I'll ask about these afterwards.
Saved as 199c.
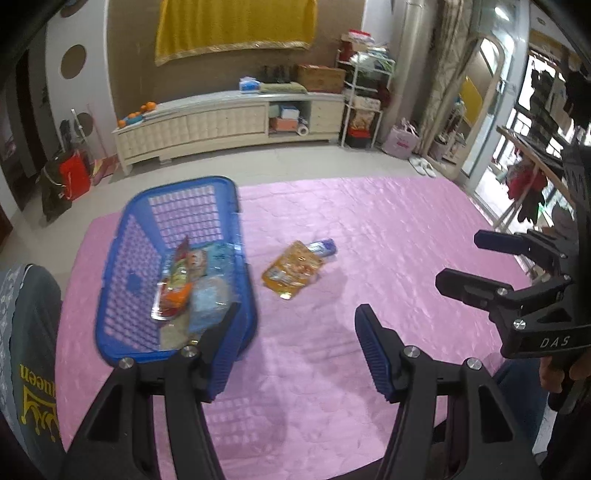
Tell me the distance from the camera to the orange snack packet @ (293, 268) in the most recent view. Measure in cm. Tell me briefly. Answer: Around 35.7 centimetres.
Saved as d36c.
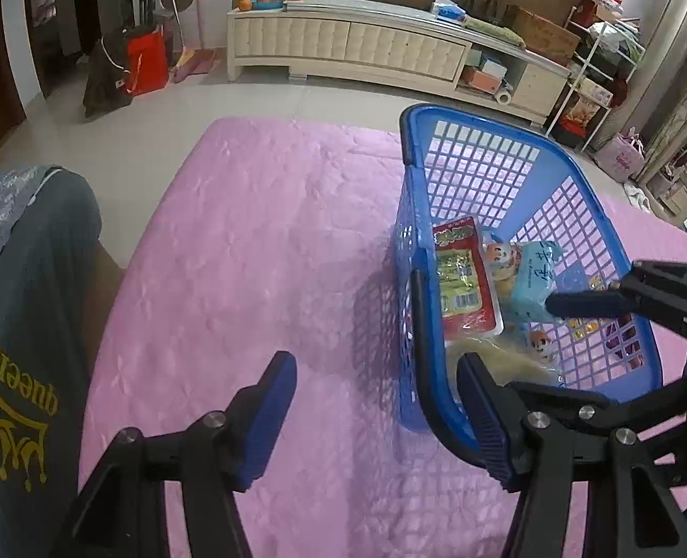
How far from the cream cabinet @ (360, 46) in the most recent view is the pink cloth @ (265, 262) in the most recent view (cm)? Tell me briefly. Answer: That's roughly 135.3 centimetres.
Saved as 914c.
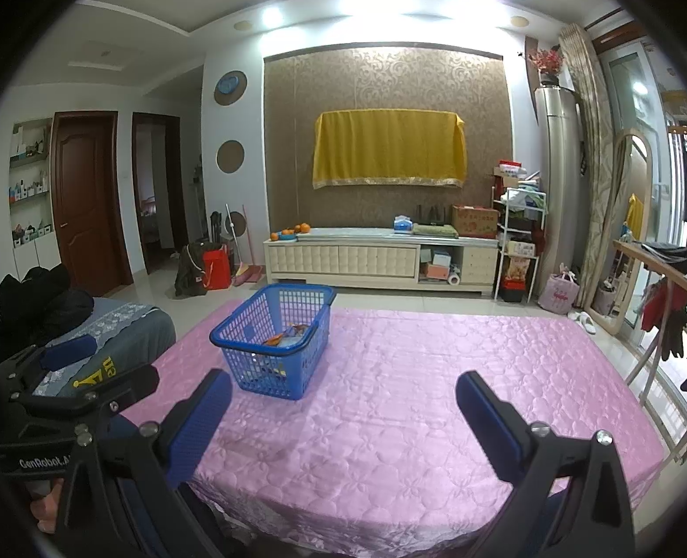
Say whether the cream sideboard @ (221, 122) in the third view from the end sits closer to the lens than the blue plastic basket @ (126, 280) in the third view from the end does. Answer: no
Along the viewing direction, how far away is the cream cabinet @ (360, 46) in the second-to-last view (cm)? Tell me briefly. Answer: Looks like 115.5 centimetres.
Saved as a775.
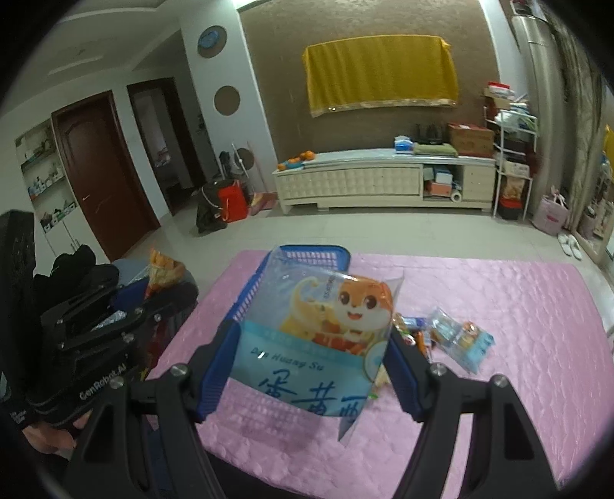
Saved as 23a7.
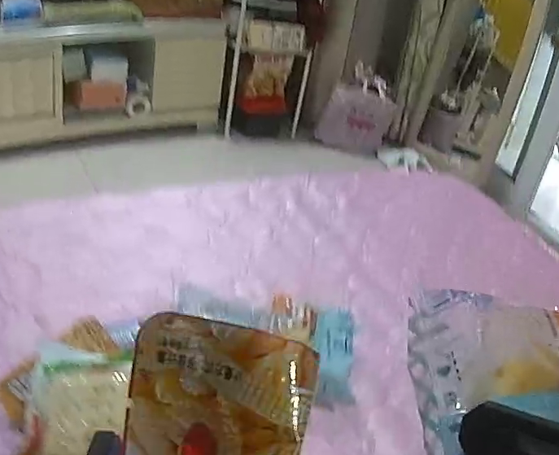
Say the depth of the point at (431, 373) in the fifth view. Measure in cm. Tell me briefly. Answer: That's 14.5 centimetres.
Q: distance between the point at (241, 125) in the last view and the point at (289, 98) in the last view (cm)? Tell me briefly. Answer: I'd say 22.4 centimetres.
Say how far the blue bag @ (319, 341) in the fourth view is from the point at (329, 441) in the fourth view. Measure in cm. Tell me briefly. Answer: Roughly 30.8 centimetres in a straight line.
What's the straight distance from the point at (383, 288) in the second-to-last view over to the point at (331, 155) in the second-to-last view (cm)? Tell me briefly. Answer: Roughly 181.2 centimetres in a straight line.
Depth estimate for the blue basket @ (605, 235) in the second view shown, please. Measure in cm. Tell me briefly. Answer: Approximately 18.8 centimetres.
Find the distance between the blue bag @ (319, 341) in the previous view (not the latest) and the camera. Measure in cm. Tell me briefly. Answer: Around 9.3 centimetres.
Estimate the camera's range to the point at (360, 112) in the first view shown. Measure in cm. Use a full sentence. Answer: The camera is 145.7 centimetres from the point at (360, 112) in the first view shown.
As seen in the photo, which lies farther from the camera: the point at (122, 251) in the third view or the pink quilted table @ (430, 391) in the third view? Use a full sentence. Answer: The point at (122, 251) in the third view is the more distant one.
